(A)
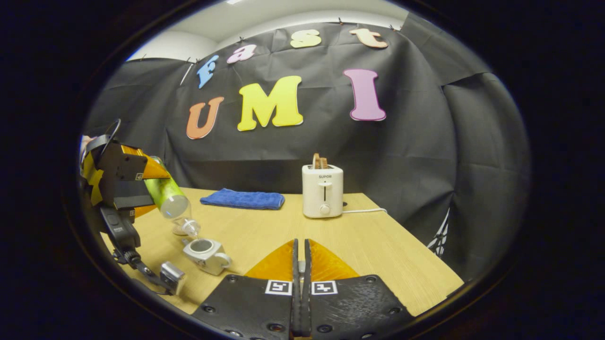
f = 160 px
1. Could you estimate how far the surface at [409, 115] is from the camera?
Approx. 19.6 inches
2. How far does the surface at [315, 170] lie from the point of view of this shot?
Approx. 17.7 inches
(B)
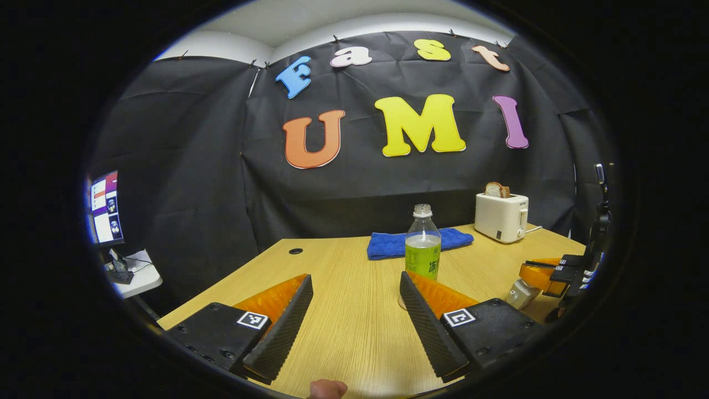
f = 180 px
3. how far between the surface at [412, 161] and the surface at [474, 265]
Approx. 18.4 inches
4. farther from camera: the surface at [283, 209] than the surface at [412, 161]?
Yep
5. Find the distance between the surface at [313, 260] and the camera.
Approx. 19.5 inches
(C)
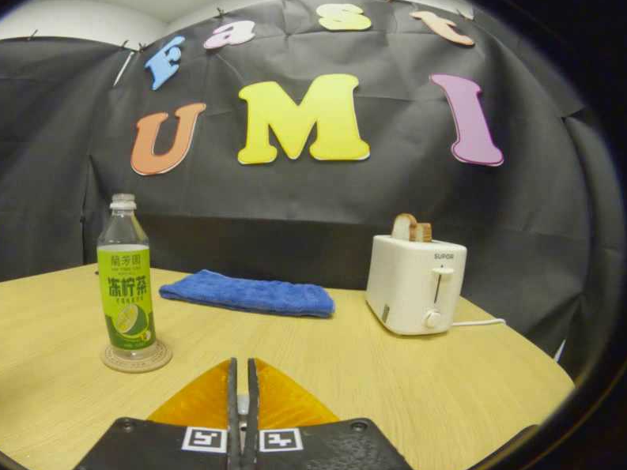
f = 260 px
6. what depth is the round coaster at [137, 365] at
Approx. 7.4 inches
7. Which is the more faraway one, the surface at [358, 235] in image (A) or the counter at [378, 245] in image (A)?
The surface at [358, 235] in image (A)
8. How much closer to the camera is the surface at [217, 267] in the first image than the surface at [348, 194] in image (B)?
20.4 inches
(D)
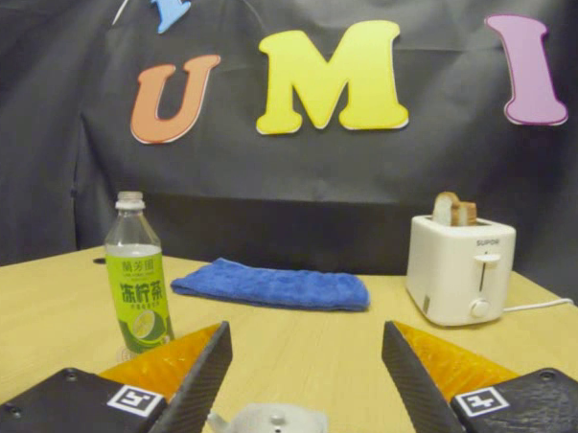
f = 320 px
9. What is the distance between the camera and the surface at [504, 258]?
Approx. 13.2 inches
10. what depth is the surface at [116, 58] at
Approx. 33.4 inches
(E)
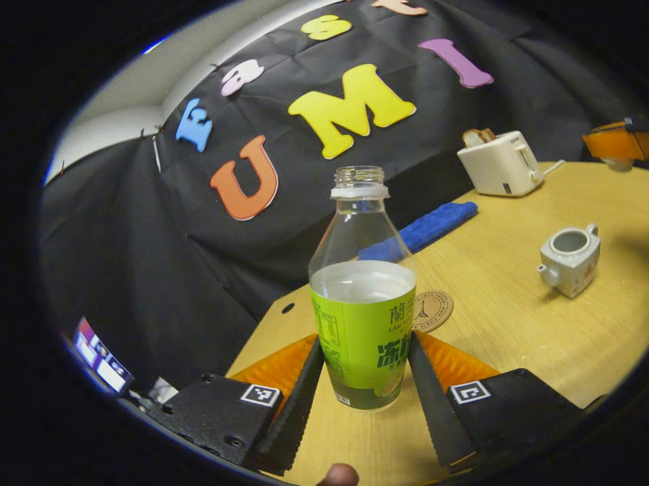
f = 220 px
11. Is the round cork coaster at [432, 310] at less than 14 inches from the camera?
Yep
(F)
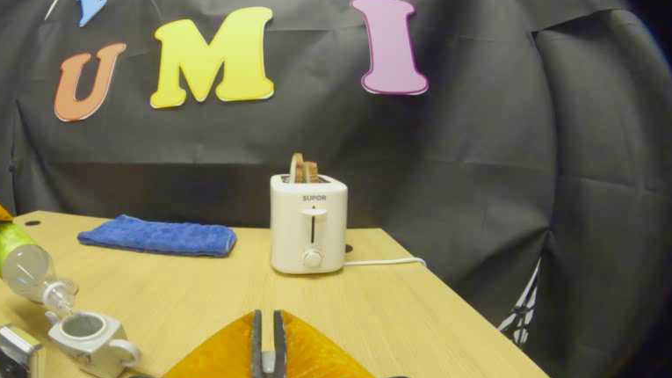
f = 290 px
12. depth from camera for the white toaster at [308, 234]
Approx. 16.9 inches
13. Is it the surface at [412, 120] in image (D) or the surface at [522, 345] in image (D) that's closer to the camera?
The surface at [522, 345] in image (D)
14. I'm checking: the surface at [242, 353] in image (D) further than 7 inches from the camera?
Yep
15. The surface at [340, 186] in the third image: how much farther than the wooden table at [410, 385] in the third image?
Approx. 14.8 inches
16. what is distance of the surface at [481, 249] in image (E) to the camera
Approx. 11.7 inches
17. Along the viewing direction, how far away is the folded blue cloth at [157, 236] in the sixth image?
Approx. 19.3 inches
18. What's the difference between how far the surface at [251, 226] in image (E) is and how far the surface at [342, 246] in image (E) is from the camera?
Approx. 25.6 inches
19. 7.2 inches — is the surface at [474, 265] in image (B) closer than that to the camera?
Nope
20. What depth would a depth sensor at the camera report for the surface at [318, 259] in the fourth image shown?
Approx. 26.7 inches
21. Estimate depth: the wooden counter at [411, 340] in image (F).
Approx. 10.4 inches
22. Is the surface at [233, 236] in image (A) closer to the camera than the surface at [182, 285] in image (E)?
Yep
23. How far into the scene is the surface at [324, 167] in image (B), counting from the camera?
Approx. 27.2 inches
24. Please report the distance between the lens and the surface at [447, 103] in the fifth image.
Approx. 18.4 inches
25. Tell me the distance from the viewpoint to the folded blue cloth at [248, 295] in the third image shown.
Approx. 18.2 inches
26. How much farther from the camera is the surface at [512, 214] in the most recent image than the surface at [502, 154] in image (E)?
12.1 inches
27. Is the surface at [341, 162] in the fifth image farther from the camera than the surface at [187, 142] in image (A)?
Nope
